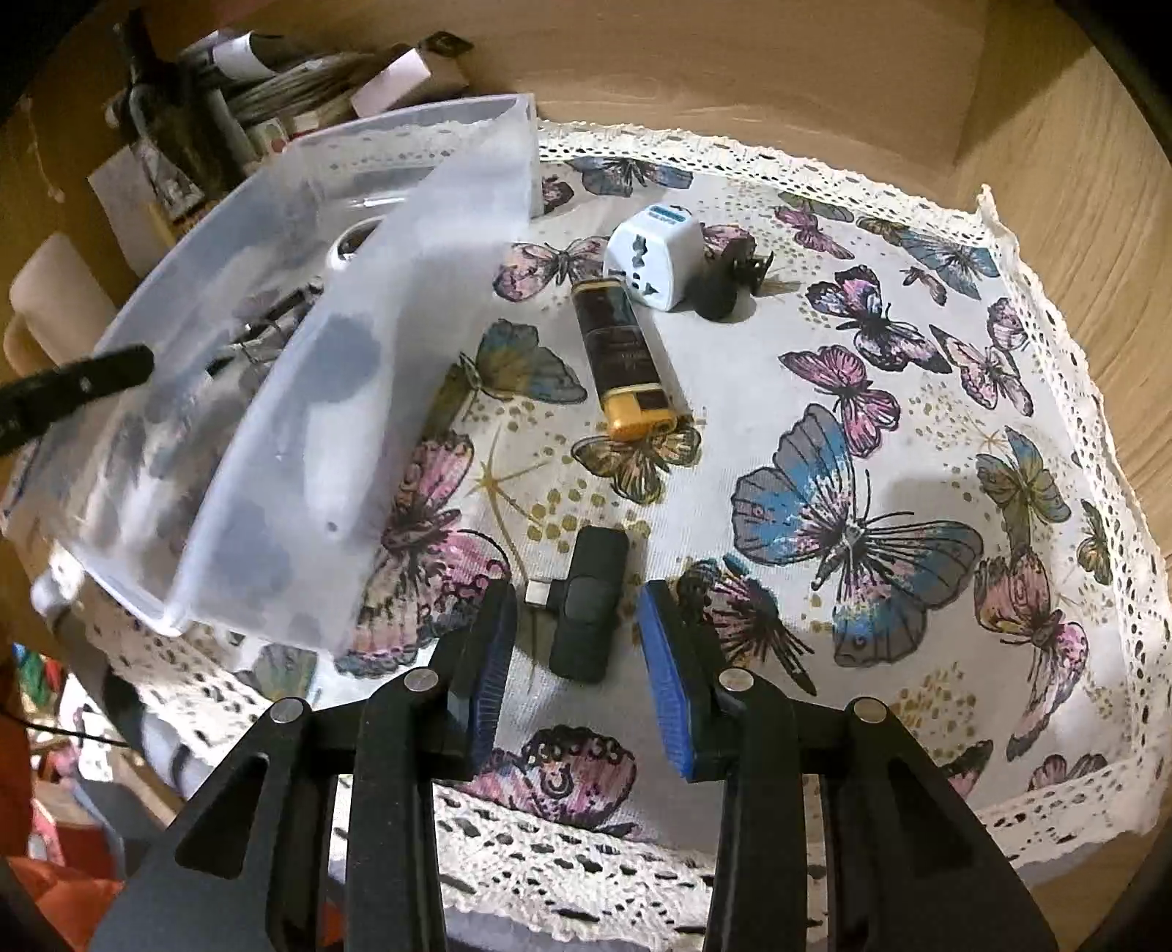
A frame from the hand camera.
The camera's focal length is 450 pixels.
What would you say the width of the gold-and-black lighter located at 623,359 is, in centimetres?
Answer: Somewhere near 2.3 centimetres.
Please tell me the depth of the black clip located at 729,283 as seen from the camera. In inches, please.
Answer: Depth: 6.8 inches.
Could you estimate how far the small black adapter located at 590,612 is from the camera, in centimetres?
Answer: About 12.0 centimetres from the camera.
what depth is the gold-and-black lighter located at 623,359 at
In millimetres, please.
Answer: That's 157 millimetres.
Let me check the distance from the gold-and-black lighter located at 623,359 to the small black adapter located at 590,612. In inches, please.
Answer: About 3.5 inches.
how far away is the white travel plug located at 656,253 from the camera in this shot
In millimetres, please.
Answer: Close to 159 millimetres.
